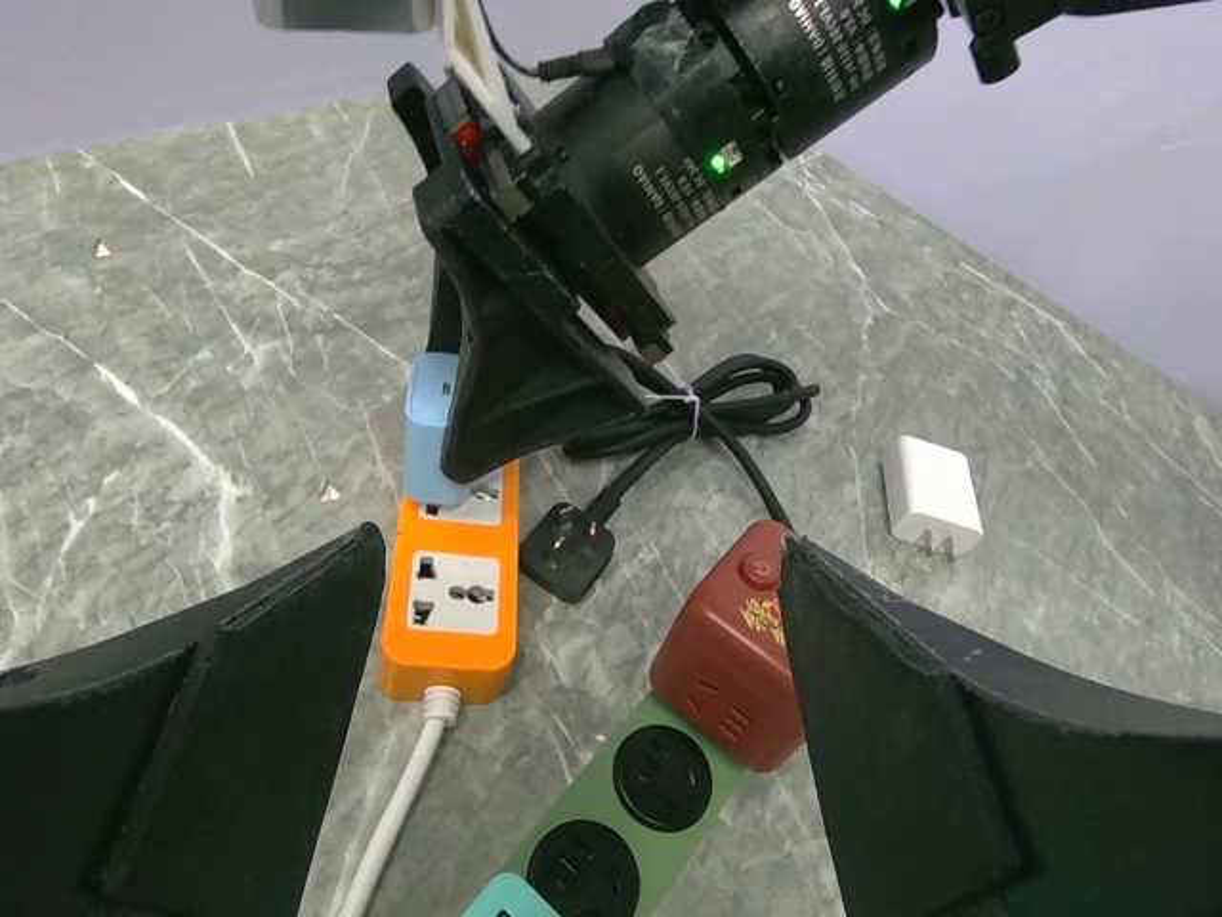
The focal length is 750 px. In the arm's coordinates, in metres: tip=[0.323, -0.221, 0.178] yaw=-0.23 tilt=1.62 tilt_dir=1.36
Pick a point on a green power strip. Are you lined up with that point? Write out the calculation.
Green power strip: at (583, 860)
Going straight down, the gripper lands at: (478, 814)
Offset right in the image ~ 0.032 m
Offset up in the image ~ -0.020 m
Image right, in the arm's axes = (cos(yaw), sin(yaw)) = (cos(-0.23), sin(-0.23)) = (0.974, -0.228)
Image up, in the arm's axes = (-sin(yaw), cos(yaw)) = (0.228, 0.974)
Move = offset right * image right + offset up * image up = 0.032 * (0.974, -0.228) + (-0.020) * (0.228, 0.974) = (0.027, -0.027) m
Goal = tip + move = (0.323, -0.221) + (0.027, -0.027) = (0.350, -0.248) m
Length of the move = sqrt(0.027**2 + (-0.027)**2) = 0.038 m
Lined up (within 0.02 m)? 0.038 >= 0.02, so no
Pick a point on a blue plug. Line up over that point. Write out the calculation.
Blue plug: at (434, 371)
Going straight down, the gripper lands at: (478, 814)
Offset right in the image ~ -0.045 m
Offset up in the image ~ 0.129 m
Image right, in the arm's axes = (cos(yaw), sin(yaw)) = (cos(-0.23), sin(-0.23)) = (0.974, -0.228)
Image up, in the arm's axes = (-sin(yaw), cos(yaw)) = (0.228, 0.974)
Move = offset right * image right + offset up * image up = -0.045 * (0.974, -0.228) + 0.129 * (0.228, 0.974) = (-0.014, 0.136) m
Goal = tip + move = (0.323, -0.221) + (-0.014, 0.136) = (0.309, -0.085) m
Length of the move = sqrt((-0.014)**2 + 0.136**2) = 0.137 m
Lined up to begin with (within 0.02 m)? 0.137 >= 0.02, so no
